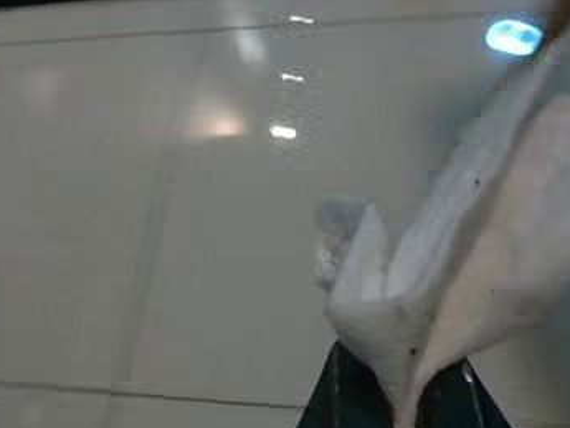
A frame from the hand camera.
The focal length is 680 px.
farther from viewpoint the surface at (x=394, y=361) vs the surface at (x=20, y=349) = surface at (x=20, y=349)
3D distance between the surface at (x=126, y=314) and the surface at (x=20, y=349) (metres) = 0.149
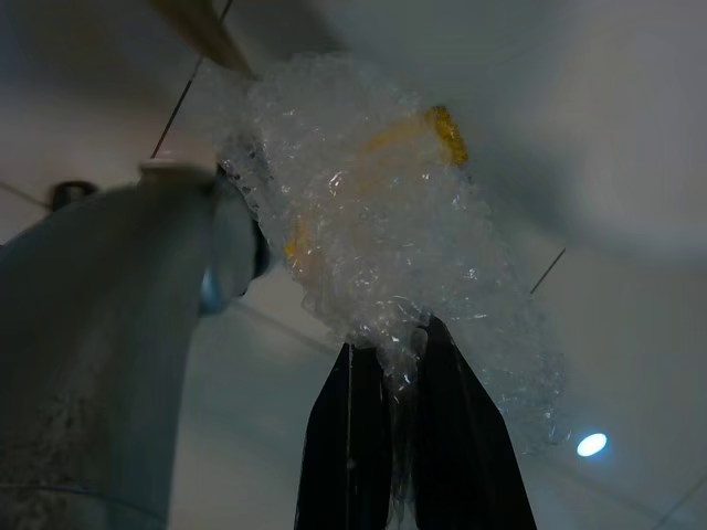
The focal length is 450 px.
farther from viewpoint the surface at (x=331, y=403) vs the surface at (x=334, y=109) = surface at (x=334, y=109)
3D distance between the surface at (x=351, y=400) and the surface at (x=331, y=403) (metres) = 0.004
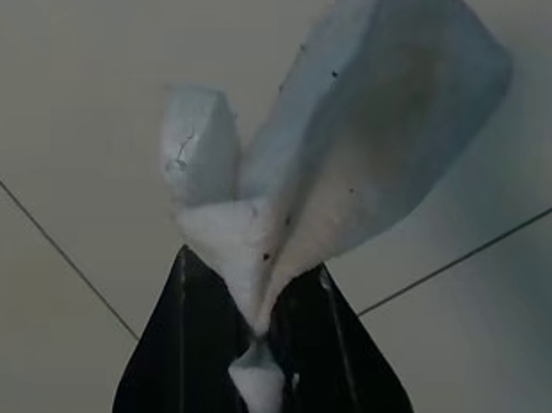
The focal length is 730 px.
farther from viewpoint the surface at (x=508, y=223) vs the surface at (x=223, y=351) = surface at (x=508, y=223)
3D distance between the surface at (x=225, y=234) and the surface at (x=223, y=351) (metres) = 0.013
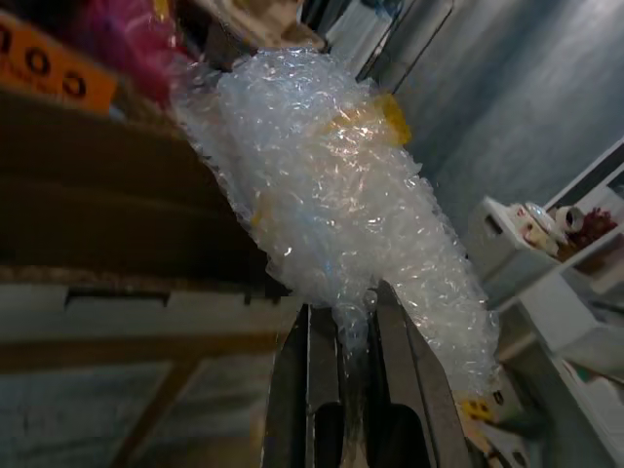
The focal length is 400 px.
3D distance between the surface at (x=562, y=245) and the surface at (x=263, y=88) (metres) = 1.246
